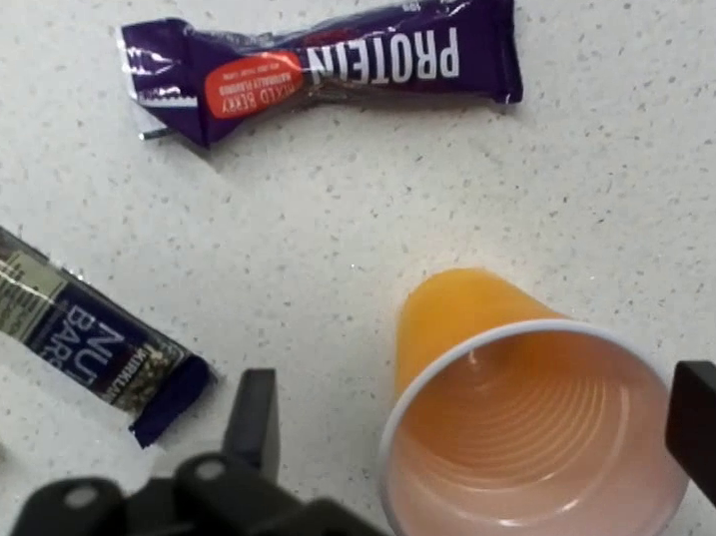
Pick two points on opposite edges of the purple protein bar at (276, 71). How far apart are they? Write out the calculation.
Physical size ≈ 14.3 cm
Opposite edges: (131, 95), (513, 32)
Size in the image = √((513 - 131)² + (95 - 32)²) = 387 px
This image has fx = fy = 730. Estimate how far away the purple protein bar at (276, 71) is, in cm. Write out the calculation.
Distance from the camera = focal length × physical size / size in the image = 730 × 14.3 / 387 = 27.0 cm
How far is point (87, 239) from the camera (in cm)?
30.9
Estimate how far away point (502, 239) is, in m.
0.313
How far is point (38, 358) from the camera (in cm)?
32.7
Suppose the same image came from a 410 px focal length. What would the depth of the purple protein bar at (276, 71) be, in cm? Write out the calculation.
Distance from the camera = focal length × physical size / size in the image = 410 × 14.3 / 387 = 15.1 cm
